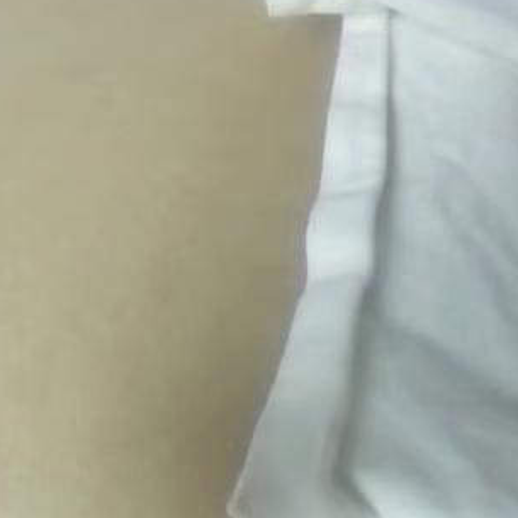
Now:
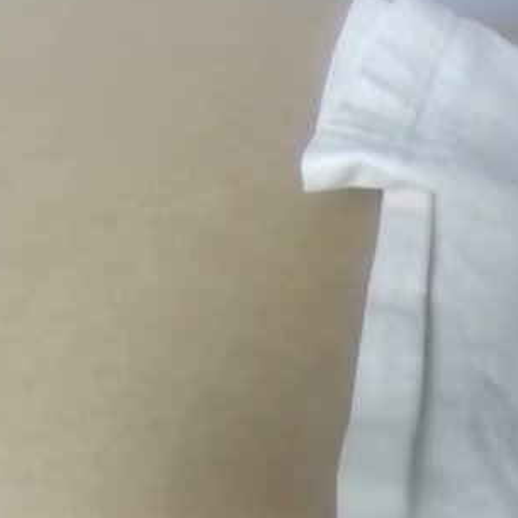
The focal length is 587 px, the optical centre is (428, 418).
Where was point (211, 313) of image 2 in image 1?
[185, 119]
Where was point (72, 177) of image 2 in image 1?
[53, 37]
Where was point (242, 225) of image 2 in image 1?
[212, 53]
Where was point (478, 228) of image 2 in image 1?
[433, 43]
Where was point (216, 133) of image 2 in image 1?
out of view
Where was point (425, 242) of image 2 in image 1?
[383, 50]
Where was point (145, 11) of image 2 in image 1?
out of view
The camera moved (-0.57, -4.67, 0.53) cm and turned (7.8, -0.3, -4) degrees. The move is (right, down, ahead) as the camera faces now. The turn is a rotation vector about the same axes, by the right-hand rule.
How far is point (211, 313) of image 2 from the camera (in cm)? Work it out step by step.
Match in image 1: (185, 119)
Lens distortion: too large to triangulate
Estimated depth: about 16.5 cm
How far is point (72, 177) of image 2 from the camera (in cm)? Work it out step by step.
Match in image 1: (53, 37)
Lens distortion: too large to triangulate
Estimated depth: about 16.7 cm
